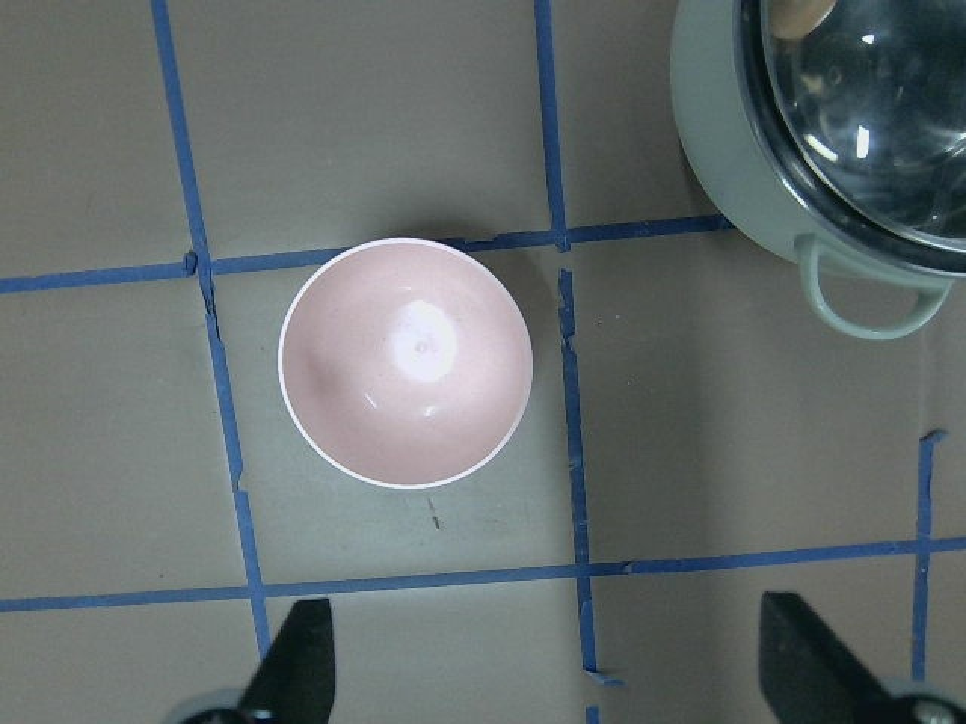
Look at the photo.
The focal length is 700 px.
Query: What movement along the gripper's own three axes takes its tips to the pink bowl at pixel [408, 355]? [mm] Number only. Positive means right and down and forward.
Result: [-65, -31, +311]
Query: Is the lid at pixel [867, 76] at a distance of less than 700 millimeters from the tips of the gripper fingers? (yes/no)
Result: yes
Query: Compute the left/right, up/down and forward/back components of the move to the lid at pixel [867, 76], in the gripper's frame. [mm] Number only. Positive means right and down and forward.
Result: [+201, -194, +251]
